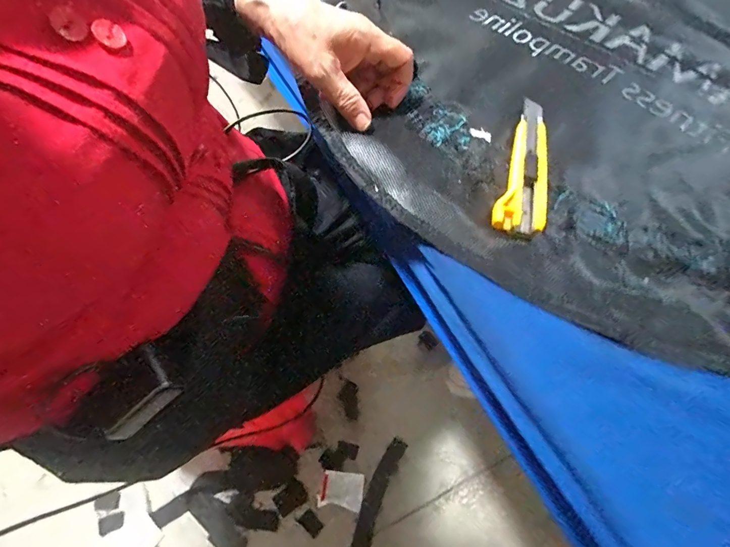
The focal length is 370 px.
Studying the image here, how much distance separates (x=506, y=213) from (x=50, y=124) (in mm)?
289

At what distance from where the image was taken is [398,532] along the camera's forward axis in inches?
32.20

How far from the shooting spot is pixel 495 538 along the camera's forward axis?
823mm

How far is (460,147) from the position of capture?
1.166 ft

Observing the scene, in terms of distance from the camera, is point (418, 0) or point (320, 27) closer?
point (320, 27)

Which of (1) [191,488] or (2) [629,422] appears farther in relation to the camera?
(1) [191,488]

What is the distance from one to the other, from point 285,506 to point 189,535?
207 mm

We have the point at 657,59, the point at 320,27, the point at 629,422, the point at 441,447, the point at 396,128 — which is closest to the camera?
the point at 629,422

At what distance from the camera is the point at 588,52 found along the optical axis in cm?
42.2

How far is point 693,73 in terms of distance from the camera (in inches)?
15.77

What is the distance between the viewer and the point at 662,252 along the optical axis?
1.012 feet

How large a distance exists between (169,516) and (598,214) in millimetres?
993

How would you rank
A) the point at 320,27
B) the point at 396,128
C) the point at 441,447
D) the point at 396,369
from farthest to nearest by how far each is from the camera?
the point at 396,369 > the point at 441,447 > the point at 396,128 > the point at 320,27

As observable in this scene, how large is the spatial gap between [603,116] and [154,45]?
1.403 ft

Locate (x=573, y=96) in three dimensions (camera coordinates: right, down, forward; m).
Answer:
(0.233, -0.198, 0.415)

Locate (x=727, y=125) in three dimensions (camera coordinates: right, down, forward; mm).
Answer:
(365, -149, 373)

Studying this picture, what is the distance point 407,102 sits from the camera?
1.237 ft

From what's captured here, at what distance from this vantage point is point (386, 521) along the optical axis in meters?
0.82

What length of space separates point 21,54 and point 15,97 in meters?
0.02

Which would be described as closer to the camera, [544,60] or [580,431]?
[580,431]

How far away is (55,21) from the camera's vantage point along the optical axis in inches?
5.89

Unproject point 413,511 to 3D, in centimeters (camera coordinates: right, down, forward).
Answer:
(11.0, 54.1, 84.2)

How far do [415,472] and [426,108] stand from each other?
81.5 cm
